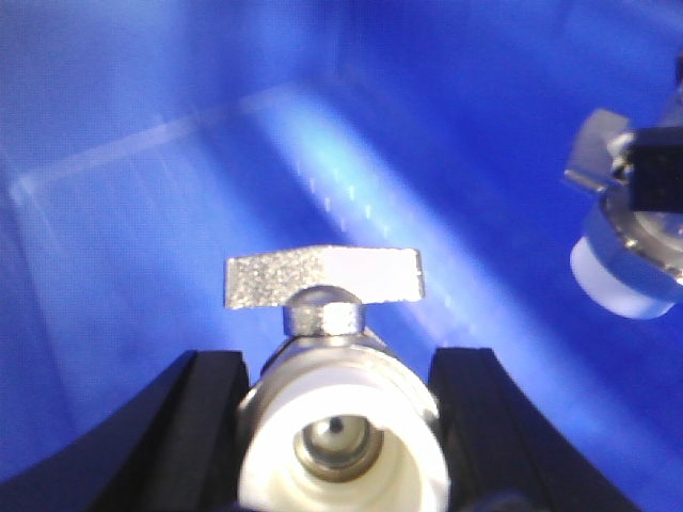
Pixel (122, 192) or the silver butterfly handle at (322, 276): which one is nearer the camera? Return JSON. -> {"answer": "silver butterfly handle at (322, 276)"}
is pixel (250, 420) nearer to camera compared to the blue box at (160, 212)
Return JSON. -> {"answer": true}
How far back is pixel (525, 109) relative to the valve at (339, 432), as seen by the camera (mm)? Return JSON. -> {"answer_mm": 206}
How much deeper does pixel (616, 155) sit in the image than pixel (377, 485) (mm)? Return JSON. -> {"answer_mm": 67}
